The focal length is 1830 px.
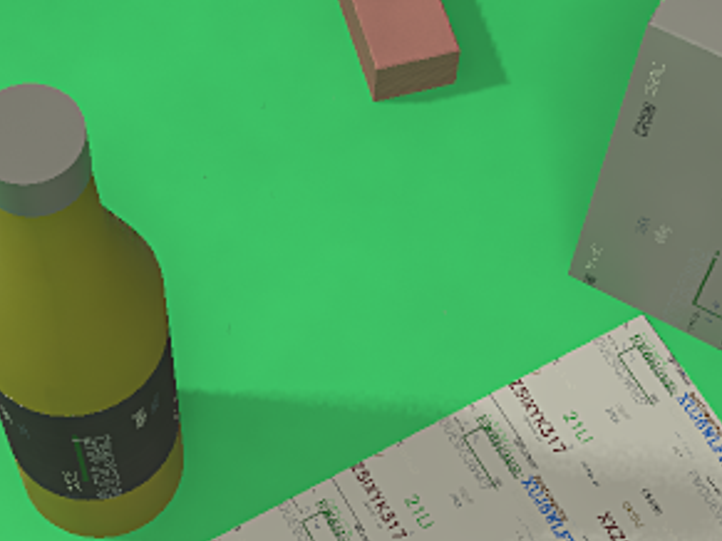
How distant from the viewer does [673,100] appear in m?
0.585

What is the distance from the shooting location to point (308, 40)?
0.754m

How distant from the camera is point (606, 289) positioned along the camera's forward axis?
27.69 inches

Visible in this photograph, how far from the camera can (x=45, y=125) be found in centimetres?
46.3

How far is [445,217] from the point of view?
0.719 meters

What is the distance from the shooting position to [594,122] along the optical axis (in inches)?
29.20

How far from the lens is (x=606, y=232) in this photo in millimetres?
669
